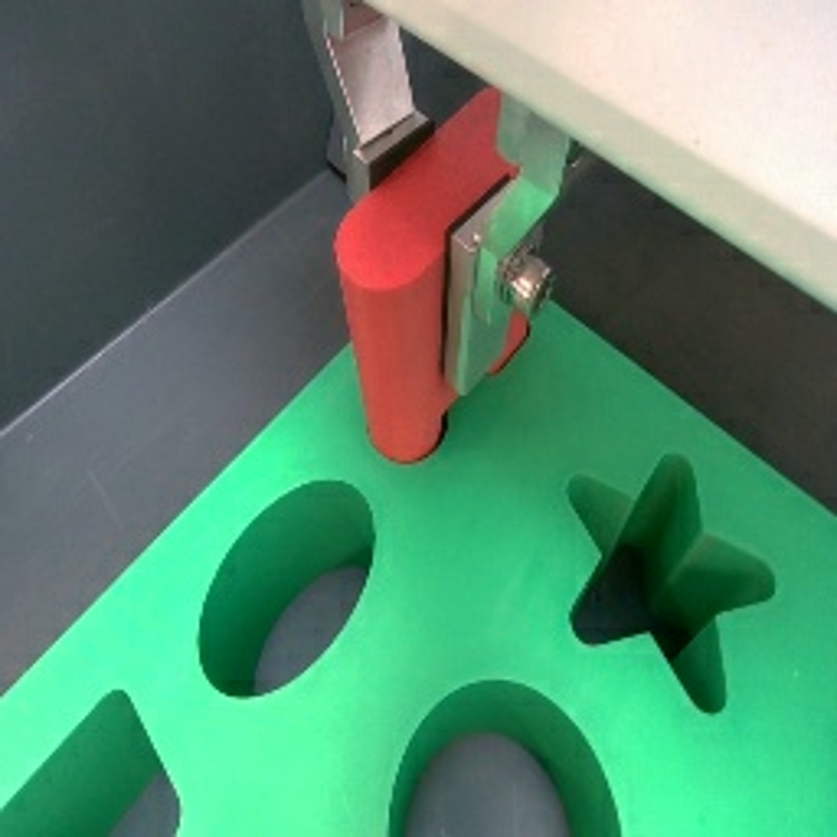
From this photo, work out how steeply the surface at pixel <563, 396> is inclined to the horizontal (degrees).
1 deg.
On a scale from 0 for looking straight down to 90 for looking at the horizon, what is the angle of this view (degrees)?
35 deg.
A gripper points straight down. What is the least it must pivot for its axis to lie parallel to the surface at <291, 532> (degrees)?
5 deg.
